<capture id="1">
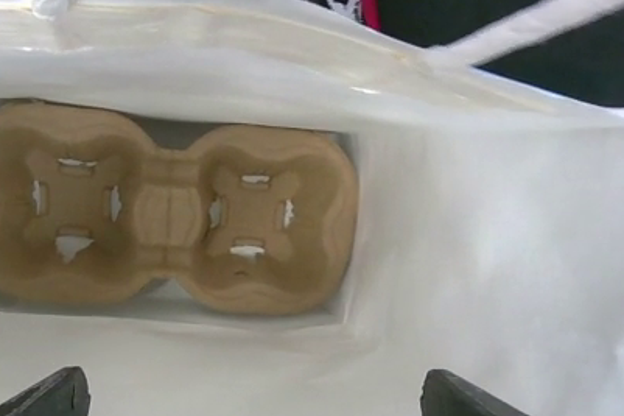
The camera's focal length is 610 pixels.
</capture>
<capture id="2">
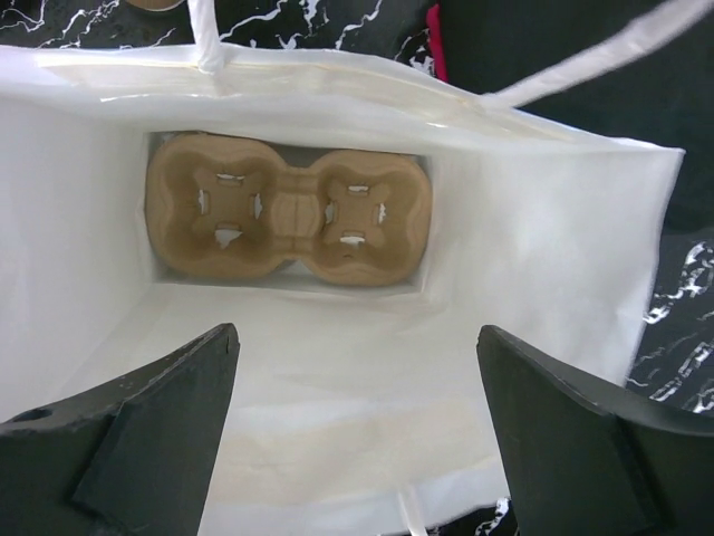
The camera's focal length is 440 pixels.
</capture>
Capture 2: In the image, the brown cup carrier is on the left.
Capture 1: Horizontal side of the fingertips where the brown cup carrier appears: left
